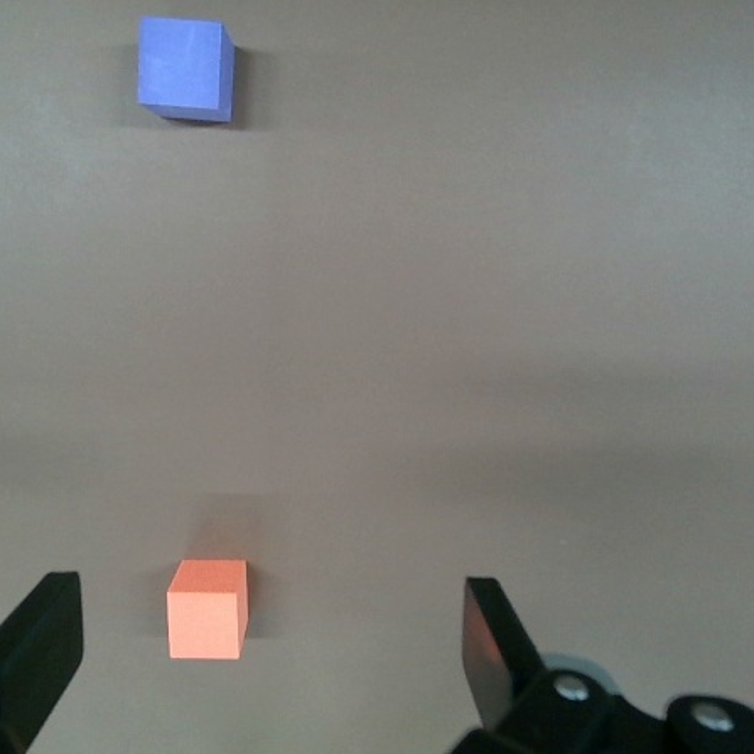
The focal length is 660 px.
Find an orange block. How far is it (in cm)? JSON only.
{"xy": [208, 606], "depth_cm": 55.4}
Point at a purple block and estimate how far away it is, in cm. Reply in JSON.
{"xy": [186, 68], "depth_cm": 47.1}
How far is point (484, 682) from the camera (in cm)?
12.9
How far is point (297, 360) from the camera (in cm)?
57.0
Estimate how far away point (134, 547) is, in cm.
60.7
